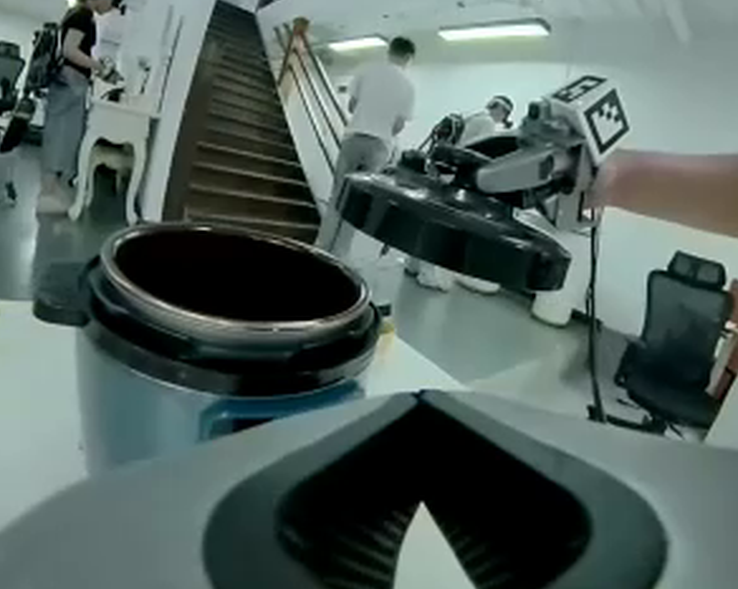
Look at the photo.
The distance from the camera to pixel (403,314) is 8.1 feet.
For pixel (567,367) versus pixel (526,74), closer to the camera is pixel (567,367).
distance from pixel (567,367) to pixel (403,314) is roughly 4.0 feet
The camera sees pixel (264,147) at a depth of 11.3 feet.
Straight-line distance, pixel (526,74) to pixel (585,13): 2.5 feet.
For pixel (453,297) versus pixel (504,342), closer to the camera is pixel (504,342).
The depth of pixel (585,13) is 7.8 feet.
